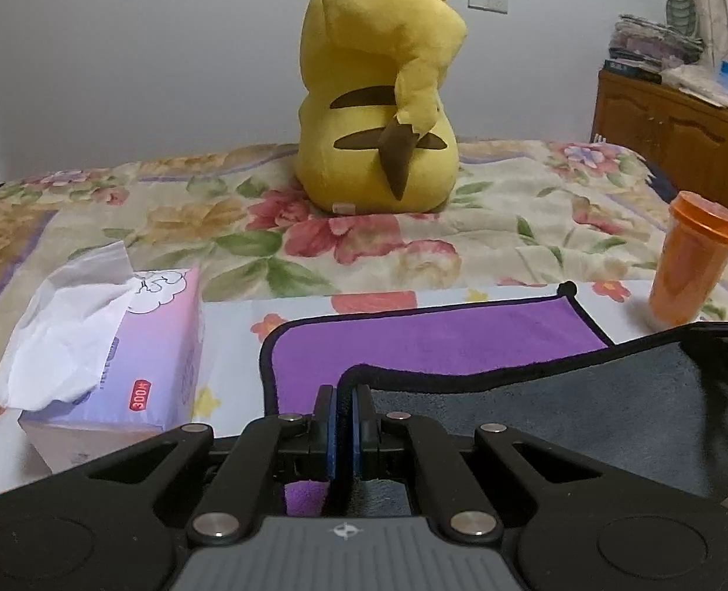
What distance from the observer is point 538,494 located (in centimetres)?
6.6

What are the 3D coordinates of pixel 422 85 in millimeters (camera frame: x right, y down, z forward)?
(75, -262, 497)

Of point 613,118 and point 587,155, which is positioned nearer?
point 587,155

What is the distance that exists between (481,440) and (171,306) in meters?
0.241

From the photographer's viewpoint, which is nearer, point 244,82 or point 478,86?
point 244,82

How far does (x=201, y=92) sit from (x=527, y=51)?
4.222 ft

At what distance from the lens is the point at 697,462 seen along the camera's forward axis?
180mm

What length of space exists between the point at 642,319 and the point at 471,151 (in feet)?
1.876

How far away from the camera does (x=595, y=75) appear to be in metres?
1.576

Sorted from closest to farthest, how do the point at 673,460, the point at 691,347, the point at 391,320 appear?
the point at 673,460 < the point at 691,347 < the point at 391,320

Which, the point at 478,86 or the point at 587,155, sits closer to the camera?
the point at 587,155

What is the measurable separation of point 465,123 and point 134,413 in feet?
5.604

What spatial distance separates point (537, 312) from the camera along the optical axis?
1.273 feet

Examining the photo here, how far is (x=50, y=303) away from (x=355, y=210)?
0.423 m

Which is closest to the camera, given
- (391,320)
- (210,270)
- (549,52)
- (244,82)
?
(391,320)

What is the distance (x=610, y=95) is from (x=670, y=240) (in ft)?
5.434

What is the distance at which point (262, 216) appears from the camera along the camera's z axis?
0.600 metres

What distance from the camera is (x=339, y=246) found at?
519 millimetres

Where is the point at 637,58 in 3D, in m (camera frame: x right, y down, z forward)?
(1.159, -0.988, 1.359)

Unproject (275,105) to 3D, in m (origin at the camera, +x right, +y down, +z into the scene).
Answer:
(-0.312, -0.685, 1.438)

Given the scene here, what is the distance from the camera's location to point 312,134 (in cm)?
58.3

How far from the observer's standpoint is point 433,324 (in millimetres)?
366

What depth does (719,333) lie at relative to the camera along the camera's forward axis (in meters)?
0.215
